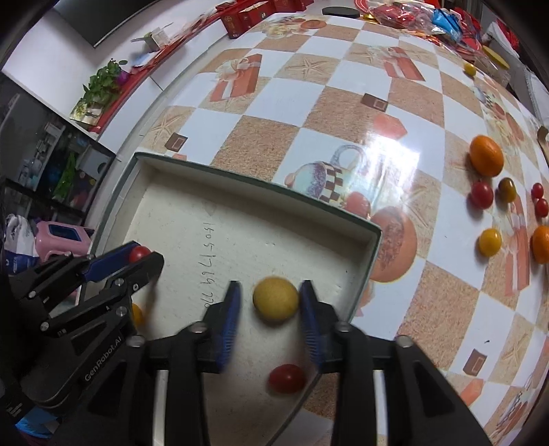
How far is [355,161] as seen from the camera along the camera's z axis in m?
0.144

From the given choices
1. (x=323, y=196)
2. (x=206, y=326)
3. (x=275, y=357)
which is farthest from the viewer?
(x=323, y=196)

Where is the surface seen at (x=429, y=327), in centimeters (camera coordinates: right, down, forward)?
(11.0, 6.3, 10.3)

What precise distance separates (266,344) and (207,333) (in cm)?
6.7

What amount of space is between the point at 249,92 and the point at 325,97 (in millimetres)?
81

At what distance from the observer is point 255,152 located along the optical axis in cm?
16.7

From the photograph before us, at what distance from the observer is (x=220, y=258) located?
146 millimetres

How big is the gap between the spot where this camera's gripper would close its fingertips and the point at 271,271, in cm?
1.4

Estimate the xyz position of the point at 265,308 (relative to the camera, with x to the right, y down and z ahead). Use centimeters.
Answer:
(-0.2, 3.8, 10.4)

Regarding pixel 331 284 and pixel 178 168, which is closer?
pixel 331 284

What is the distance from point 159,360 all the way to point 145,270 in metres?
0.090

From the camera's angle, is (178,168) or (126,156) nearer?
(178,168)

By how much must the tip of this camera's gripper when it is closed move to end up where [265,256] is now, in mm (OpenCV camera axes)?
(-3, -22, 10)

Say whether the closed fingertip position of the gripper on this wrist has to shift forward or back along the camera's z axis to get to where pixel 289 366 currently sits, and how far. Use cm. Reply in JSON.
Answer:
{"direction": "back", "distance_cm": 2.0}

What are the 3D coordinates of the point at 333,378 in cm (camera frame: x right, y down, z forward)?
(4.3, 9.6, 11.2)

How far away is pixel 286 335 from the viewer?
0.125m

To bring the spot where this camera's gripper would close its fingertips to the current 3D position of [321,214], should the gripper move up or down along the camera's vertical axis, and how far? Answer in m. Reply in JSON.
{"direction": "up", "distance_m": 0.048}

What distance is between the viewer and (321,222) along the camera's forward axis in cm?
12.8

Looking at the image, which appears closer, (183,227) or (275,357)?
(275,357)

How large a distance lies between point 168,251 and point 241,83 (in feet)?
0.647

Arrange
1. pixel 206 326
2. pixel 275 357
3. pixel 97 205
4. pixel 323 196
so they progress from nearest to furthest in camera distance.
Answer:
pixel 206 326
pixel 275 357
pixel 323 196
pixel 97 205

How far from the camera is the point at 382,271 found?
0.122m

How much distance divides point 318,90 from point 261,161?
0.101 meters

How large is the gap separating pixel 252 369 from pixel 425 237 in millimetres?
151

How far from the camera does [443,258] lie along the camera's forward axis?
11.1cm

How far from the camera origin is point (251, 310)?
0.133 meters

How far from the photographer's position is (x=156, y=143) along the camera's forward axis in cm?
19.9
